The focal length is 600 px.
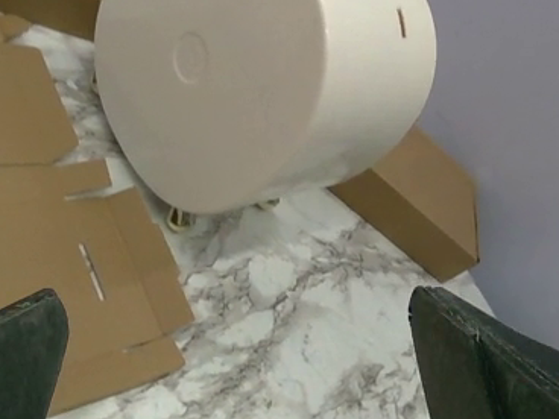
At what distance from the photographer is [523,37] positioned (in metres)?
0.827

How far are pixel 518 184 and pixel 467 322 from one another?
79.7 centimetres

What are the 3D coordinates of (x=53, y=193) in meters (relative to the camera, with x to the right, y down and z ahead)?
(-0.177, -0.012, 0.463)

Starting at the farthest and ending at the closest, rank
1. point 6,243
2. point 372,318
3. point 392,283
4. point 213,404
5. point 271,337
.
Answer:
point 392,283
point 372,318
point 271,337
point 213,404
point 6,243

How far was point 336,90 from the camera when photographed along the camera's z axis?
396 millimetres

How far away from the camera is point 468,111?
2.910 feet

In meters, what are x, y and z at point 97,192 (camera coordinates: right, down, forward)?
(-0.153, -0.015, 0.499)

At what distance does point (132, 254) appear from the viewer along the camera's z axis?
477 mm

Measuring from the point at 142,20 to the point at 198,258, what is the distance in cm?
20.5

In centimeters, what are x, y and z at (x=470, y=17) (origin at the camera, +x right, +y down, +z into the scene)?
(27.5, -27.7, 87.0)

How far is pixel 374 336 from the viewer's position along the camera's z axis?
2.074 feet

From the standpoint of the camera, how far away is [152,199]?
53.2cm

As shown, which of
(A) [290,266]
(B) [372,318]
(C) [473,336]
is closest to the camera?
(C) [473,336]

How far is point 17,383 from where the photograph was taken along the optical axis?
11.6cm

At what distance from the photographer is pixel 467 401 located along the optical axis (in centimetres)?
11.1

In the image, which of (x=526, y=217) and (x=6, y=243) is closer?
(x=6, y=243)

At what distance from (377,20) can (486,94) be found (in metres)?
0.496

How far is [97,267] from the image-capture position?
1.483 feet

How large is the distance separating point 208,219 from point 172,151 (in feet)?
0.342

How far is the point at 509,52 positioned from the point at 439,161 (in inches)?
7.14

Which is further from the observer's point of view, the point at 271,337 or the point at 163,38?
the point at 271,337

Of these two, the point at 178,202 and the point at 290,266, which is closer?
the point at 178,202

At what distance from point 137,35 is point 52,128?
0.103 metres
